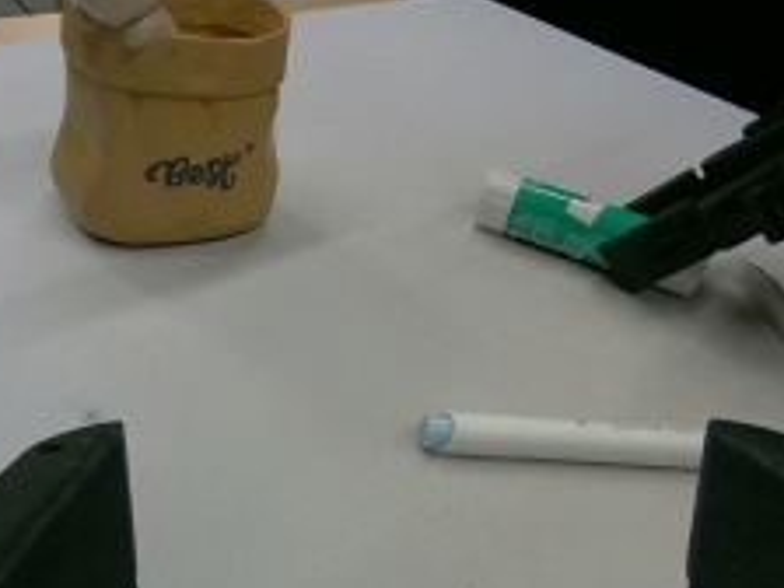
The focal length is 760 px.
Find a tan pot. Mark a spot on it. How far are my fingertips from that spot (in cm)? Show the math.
Where the fingertips would meet: at (421, 453), depth ~ 11.2 cm
Tan pot: at (169, 113), depth ~ 24.7 cm
Ahead = object depth - fingertip depth = 24.7 - 11.2 = 13.5 cm
Right of the fingertips ~ -6.9 cm
Down from the fingertips ~ -10.3 cm
Straight-line distance = sqrt(ahead**2 + right**2 + down**2) = sqrt(13.5**2 + (-6.9)**2 + (-10.3)**2) = 18.3 cm
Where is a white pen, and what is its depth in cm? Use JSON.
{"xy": [610, 439], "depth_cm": 22.8}
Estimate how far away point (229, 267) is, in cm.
28.2
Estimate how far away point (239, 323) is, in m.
0.259
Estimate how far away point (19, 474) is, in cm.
8.1
